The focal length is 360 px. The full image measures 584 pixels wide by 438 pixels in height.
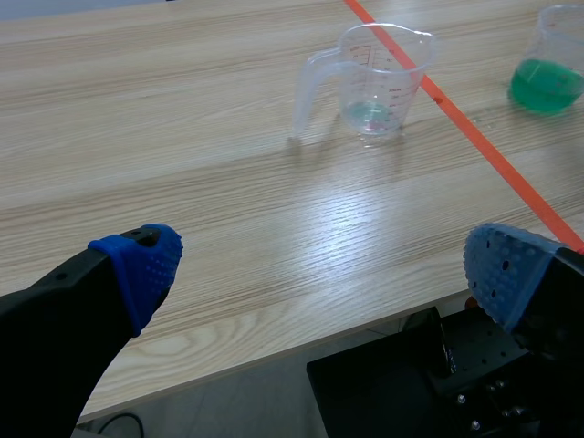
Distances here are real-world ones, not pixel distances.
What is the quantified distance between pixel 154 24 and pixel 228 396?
79.5 cm

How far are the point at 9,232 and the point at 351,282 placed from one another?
30.4 cm

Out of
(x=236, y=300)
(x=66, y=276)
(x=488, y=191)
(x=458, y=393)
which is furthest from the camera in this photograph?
(x=458, y=393)

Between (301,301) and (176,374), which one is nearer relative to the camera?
(176,374)

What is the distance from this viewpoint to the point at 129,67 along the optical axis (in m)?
0.465

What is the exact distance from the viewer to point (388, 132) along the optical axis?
0.398 m

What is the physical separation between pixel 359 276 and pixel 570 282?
223 millimetres

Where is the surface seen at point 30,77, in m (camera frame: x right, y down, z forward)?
(-0.335, -0.189, 0.450)

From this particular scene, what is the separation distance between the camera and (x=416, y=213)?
0.336 metres

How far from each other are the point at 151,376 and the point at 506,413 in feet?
1.302

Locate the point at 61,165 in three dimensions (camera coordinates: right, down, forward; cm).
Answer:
(-23.8, -6.2, 36.4)

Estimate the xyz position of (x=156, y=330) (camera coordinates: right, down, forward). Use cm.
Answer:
(-10.4, 7.9, 26.8)

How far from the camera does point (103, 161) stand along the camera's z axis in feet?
1.208

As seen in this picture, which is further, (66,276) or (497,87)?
(497,87)

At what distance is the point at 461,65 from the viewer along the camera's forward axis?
48.3 cm

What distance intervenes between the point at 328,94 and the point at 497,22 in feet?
1.113

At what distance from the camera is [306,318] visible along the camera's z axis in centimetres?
27.6

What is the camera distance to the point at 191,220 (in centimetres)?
32.8

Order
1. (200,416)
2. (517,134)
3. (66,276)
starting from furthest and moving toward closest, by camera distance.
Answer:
(200,416), (517,134), (66,276)

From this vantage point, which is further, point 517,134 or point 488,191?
point 517,134

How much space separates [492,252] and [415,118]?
35.5 cm

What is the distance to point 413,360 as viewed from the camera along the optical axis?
1.551ft

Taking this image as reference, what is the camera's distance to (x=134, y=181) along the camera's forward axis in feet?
1.159
